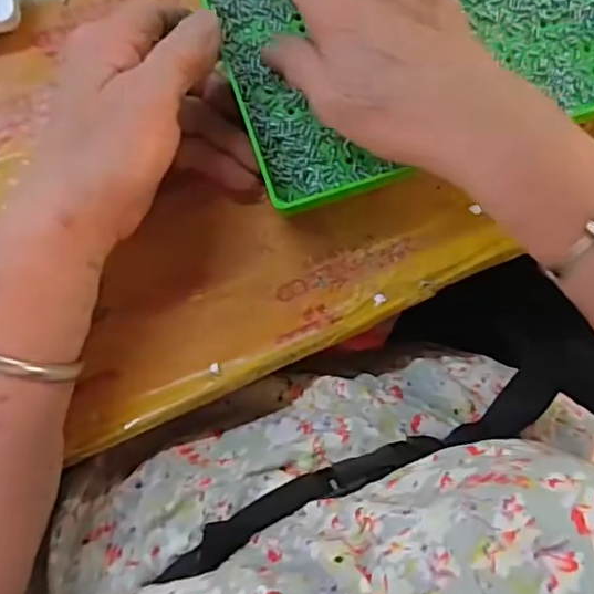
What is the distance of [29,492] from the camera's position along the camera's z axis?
0.976 feet

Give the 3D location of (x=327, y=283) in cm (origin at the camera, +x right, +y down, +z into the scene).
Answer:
(1.9, -0.7, 35.2)

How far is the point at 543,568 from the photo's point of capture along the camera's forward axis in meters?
0.184

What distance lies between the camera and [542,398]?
336 millimetres

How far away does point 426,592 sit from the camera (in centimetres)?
19.8

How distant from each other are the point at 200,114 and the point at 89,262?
10.3 cm

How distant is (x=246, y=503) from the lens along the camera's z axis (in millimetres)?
315

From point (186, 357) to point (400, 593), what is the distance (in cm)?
18.3

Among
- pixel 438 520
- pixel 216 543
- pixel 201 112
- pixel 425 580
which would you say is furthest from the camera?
pixel 201 112

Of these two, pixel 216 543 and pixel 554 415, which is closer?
pixel 216 543

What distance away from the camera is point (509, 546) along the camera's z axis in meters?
0.194

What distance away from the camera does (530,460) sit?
22.7 centimetres

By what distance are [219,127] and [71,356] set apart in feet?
0.451

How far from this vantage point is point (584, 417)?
37.4 centimetres

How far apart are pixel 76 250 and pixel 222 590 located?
152mm

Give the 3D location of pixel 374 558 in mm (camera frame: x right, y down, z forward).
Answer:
(27, 88, 219)

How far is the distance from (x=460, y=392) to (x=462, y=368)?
1.09 inches

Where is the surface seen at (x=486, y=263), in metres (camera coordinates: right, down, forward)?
(0.106, -0.018, 0.344)

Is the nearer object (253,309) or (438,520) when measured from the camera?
(438,520)

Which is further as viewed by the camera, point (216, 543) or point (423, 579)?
point (216, 543)

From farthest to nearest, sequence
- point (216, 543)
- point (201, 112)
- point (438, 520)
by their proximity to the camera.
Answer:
point (201, 112)
point (216, 543)
point (438, 520)

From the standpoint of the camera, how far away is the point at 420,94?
0.271 meters

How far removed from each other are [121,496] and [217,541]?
3.61 inches
